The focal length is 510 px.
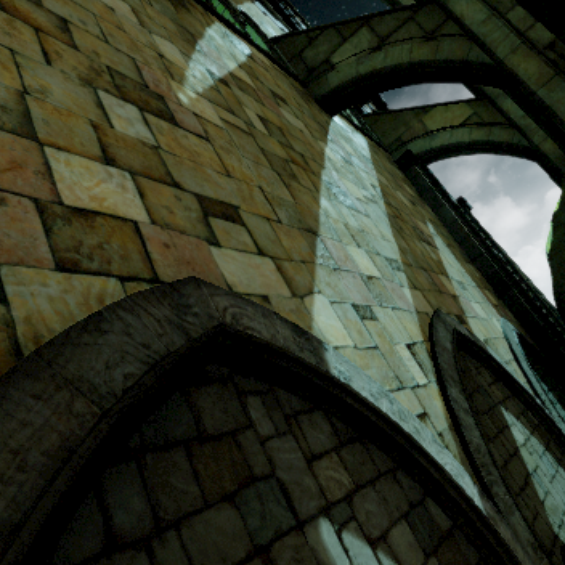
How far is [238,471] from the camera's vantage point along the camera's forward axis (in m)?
2.32

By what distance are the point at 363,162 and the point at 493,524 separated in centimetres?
696

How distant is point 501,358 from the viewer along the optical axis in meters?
7.30

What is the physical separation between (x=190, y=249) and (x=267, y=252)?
32.4 inches

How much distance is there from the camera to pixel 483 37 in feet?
25.3

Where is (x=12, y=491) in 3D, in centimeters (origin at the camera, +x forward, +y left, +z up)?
(152, 67, -51)

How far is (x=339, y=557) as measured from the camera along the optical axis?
243cm

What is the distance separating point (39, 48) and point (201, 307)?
1929 mm

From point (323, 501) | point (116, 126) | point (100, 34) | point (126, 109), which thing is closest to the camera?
point (323, 501)

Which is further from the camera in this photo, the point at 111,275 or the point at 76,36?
the point at 76,36

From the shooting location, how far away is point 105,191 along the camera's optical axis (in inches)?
108

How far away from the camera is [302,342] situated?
3118 millimetres

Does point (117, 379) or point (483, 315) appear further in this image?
point (483, 315)

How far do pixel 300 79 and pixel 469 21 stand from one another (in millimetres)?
3305

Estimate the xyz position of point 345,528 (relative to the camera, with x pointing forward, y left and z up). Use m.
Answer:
(2.58, -0.32, -1.13)

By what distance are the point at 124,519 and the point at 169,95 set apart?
10.9ft

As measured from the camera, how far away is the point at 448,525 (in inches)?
129

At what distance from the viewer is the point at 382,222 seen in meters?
7.21

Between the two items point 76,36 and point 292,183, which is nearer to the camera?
point 76,36

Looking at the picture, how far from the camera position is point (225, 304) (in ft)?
9.11

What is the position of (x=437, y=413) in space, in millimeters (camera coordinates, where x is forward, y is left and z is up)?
(4161, -1259, -1027)

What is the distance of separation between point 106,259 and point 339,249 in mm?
2852

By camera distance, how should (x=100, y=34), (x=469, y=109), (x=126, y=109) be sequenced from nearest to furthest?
(x=126, y=109)
(x=100, y=34)
(x=469, y=109)
